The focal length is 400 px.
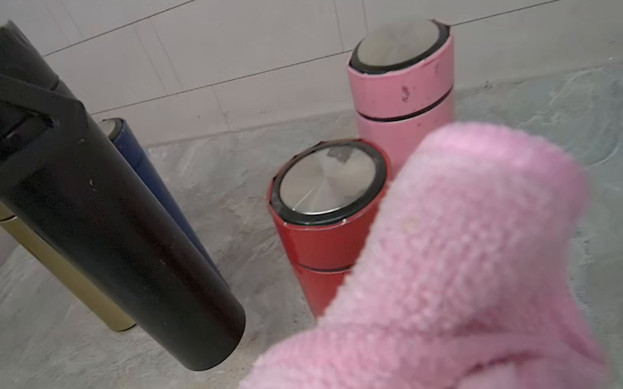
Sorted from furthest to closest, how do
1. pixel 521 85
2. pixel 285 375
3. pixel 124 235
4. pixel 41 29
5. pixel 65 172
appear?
1. pixel 41 29
2. pixel 521 85
3. pixel 124 235
4. pixel 65 172
5. pixel 285 375

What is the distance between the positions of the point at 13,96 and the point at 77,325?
1.455ft

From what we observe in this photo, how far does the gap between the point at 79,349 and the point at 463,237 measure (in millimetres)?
550

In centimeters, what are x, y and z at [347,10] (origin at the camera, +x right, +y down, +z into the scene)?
(4.3, -22.7, 61.5)

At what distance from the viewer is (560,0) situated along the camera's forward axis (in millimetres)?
574

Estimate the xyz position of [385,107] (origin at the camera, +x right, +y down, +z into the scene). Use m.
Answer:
(0.044, -0.048, 0.277)

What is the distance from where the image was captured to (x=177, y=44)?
0.679m

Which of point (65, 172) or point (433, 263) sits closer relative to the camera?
point (433, 263)

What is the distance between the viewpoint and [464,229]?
6.5cm

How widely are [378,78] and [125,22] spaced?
1.834 ft

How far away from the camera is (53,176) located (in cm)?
19.0

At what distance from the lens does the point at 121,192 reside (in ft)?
0.730

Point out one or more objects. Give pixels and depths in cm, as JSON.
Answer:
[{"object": "cloth", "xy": [437, 388], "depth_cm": 6.1}, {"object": "black thermos", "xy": [125, 245], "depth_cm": 22.5}]

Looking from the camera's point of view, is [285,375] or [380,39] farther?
[380,39]

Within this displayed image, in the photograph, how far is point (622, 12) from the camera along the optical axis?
57.1 centimetres

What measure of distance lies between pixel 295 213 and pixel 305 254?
0.022m

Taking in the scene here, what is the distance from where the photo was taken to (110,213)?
216 mm

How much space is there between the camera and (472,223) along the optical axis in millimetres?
65
